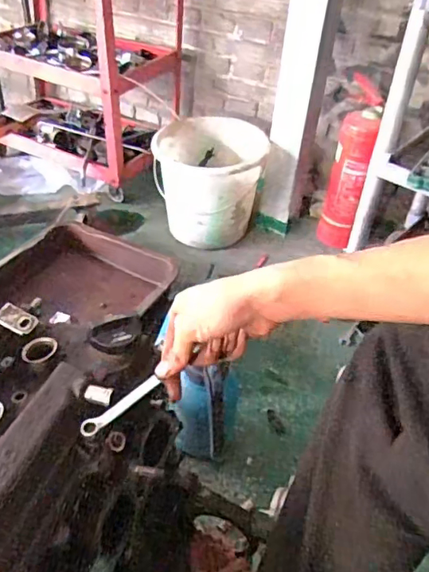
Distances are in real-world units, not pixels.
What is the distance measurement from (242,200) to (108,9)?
642 mm

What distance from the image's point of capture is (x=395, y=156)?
1.20 metres

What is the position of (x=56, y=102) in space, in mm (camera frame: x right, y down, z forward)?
(-684, -794, 2166)

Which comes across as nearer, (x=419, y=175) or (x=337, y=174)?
(x=419, y=175)

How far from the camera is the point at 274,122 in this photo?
190.4 centimetres

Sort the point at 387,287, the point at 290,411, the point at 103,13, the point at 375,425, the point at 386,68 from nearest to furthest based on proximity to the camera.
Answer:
the point at 387,287 < the point at 375,425 < the point at 290,411 < the point at 103,13 < the point at 386,68

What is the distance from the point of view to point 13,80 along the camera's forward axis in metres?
2.32

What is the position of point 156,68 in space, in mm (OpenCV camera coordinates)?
(-203, -756, 1773)

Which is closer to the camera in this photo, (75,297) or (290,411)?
(290,411)

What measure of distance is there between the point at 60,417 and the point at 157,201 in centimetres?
144.0

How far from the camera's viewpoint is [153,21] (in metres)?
1.80

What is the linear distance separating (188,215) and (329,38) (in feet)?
2.44

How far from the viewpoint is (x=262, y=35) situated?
170.3 centimetres

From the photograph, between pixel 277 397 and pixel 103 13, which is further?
pixel 103 13

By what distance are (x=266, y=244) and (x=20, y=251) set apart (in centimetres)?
77.1

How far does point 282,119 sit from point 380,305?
5.349ft

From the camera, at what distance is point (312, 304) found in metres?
0.43

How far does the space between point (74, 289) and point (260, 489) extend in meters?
0.75

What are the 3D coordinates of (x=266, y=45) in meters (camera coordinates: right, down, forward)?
(0.168, -0.795, 1.712)

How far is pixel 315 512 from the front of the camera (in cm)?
55.8

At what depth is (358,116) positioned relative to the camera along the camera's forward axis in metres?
1.50

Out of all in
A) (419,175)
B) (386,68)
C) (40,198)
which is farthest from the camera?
(40,198)

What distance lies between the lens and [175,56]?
5.851ft
